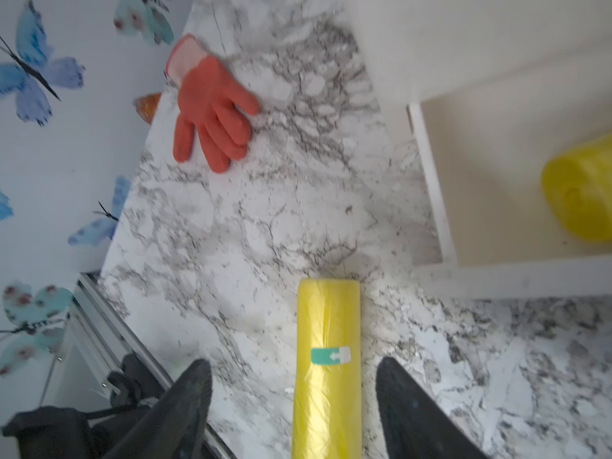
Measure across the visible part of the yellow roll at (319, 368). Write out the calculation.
Real span: about 4.5 cm
Opposite edges: (297, 368), (360, 368)
Apparent span = 360 - 297 = 63 px
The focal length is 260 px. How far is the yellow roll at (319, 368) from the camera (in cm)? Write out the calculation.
Distance = focal length * real span / apparent span = 260 * 4.5 / 63 = 18.6 cm
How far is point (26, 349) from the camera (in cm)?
42.6
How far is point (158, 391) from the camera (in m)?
0.31
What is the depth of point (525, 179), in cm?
17.5
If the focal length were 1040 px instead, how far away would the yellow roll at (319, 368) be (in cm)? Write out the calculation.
Distance = focal length * real span / apparent span = 1040 * 4.5 / 63 = 74.3 cm
